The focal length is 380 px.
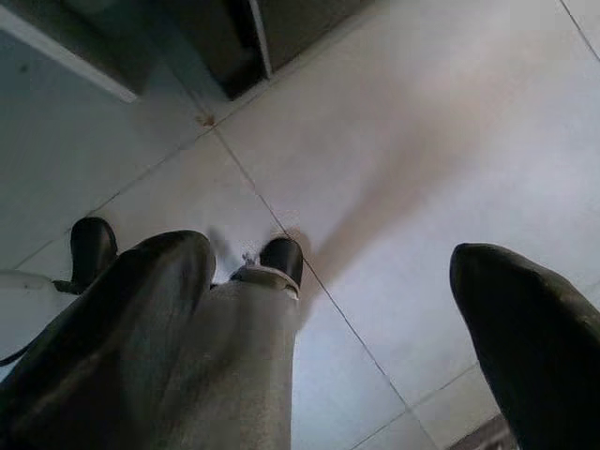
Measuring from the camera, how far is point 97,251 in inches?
23.78

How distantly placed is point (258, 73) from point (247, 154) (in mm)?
124

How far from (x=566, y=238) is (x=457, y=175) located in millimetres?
205

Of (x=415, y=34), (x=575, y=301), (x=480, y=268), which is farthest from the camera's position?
(x=415, y=34)

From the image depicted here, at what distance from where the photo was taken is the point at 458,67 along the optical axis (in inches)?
23.00

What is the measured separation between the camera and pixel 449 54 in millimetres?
583

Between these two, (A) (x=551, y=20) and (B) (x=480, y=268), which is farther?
(A) (x=551, y=20)

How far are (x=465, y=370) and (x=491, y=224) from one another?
0.815 ft

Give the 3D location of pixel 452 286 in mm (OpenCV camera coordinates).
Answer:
(42, 18, 105)

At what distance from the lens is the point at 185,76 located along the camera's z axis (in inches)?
22.84

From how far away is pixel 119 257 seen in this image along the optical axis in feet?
0.248

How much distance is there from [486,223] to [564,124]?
0.194m

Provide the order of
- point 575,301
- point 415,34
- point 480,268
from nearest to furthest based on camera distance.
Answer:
point 575,301 → point 480,268 → point 415,34

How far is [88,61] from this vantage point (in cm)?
48.9

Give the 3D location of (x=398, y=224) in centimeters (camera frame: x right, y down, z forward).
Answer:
(15.9, 0.6, 61.1)

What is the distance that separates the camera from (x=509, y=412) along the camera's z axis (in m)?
0.078

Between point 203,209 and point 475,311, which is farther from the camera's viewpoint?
point 203,209

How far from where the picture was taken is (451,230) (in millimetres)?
611

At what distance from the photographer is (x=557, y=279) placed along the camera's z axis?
73mm

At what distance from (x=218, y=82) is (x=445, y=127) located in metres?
0.357

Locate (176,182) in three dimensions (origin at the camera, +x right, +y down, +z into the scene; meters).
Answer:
(-0.198, -0.061, 0.606)

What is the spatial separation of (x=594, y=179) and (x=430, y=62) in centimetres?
32.2

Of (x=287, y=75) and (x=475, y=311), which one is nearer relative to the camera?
(x=475, y=311)
